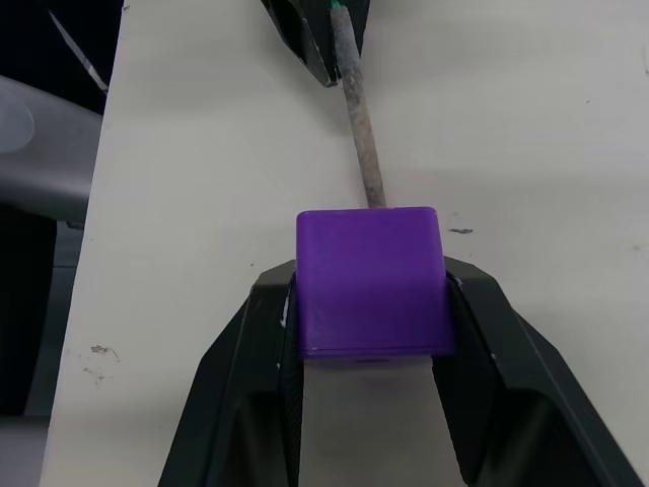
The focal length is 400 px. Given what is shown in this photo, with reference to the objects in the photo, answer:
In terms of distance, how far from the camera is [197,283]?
10.4cm

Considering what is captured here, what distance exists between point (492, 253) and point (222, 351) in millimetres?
73

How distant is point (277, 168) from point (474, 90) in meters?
0.065

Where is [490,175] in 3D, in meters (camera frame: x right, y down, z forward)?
(0.047, -0.018, 0.111)

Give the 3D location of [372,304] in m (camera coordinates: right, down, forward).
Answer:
(0.009, 0.012, 0.074)

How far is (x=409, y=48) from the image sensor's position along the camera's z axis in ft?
0.416

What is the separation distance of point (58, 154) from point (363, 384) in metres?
0.256

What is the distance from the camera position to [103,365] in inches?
3.85

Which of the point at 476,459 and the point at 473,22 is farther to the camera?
the point at 473,22

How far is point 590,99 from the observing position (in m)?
0.120

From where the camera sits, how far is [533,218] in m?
0.107

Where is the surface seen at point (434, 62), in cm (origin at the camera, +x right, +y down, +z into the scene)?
(3.5, -5.6, 12.5)

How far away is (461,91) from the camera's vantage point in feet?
0.396

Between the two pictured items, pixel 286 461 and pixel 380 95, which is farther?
pixel 380 95

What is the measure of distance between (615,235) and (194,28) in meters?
0.145

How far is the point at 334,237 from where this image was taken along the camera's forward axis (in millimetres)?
79

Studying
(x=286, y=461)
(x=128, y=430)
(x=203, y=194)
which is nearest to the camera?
(x=286, y=461)

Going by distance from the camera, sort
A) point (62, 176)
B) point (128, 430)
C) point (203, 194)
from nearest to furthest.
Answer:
point (128, 430)
point (203, 194)
point (62, 176)

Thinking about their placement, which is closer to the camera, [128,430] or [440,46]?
[128,430]

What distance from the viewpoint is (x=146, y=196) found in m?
0.114

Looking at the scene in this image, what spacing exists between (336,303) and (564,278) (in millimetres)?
65

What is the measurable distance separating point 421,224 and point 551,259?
0.047 metres

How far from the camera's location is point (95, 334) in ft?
0.331
